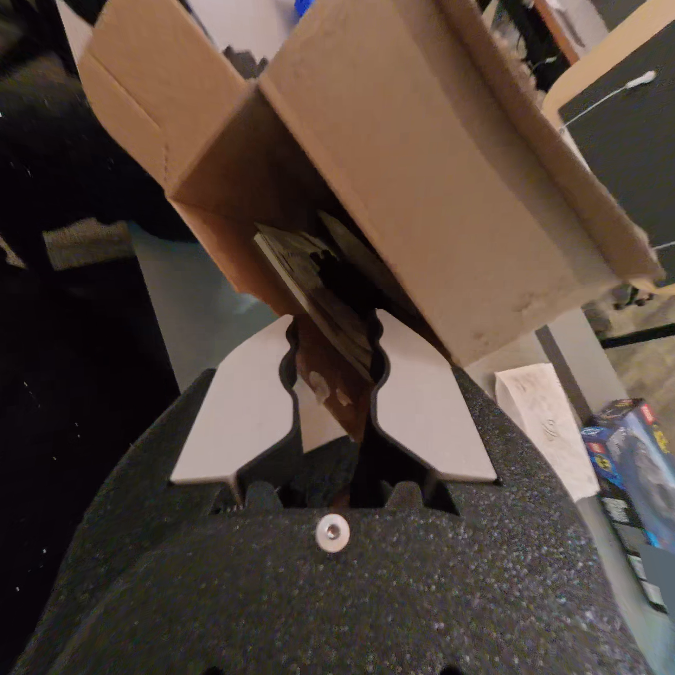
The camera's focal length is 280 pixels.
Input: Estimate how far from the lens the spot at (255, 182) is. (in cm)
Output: 15.8
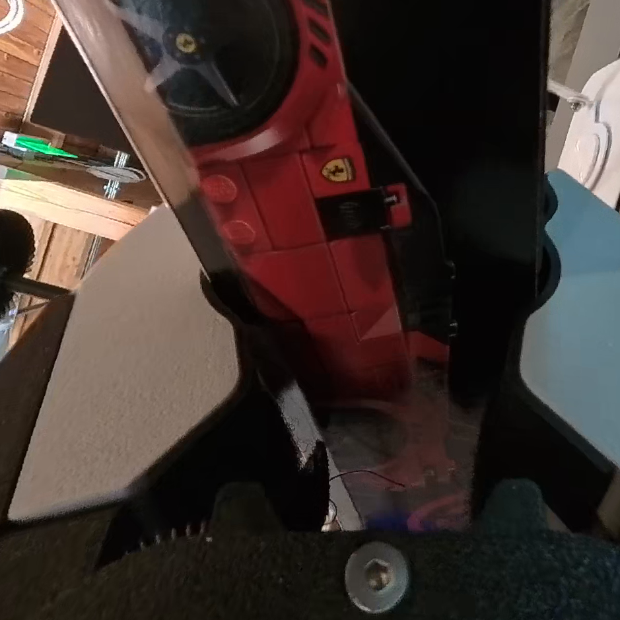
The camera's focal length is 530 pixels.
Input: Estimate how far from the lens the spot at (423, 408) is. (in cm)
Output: 10.5
